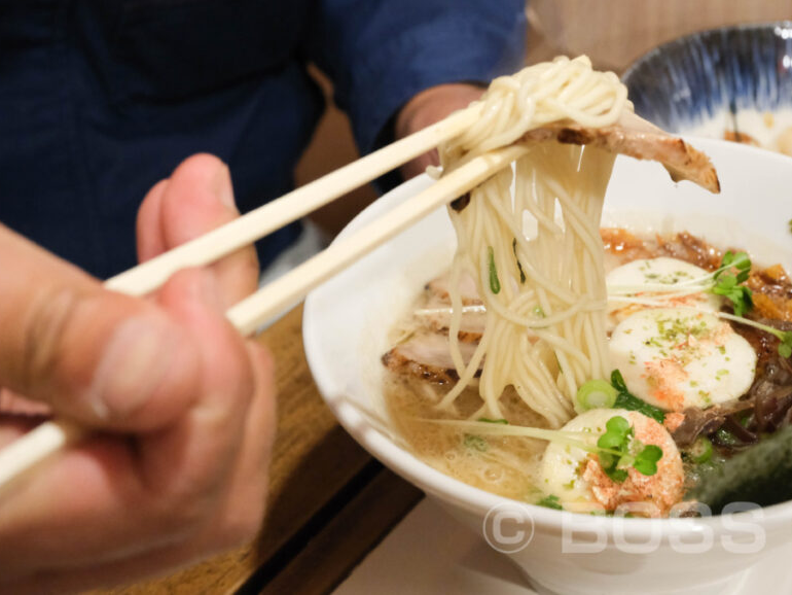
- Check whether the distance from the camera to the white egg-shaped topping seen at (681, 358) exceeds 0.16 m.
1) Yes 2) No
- 1) Yes
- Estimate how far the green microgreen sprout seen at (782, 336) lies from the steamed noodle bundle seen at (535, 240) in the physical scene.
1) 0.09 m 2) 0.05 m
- 1) 0.09 m
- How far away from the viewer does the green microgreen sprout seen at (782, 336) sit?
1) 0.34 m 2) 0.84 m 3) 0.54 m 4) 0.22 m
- 1) 0.34 m
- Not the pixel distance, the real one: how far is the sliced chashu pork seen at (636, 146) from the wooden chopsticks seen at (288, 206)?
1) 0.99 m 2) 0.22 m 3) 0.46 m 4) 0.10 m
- 4) 0.10 m
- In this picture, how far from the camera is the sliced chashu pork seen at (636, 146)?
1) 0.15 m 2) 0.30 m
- 2) 0.30 m
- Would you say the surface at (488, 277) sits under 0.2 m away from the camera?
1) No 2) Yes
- 1) No
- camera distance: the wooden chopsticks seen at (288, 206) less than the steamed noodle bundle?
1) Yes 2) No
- 1) Yes
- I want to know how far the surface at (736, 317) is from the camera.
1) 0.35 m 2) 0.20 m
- 1) 0.35 m
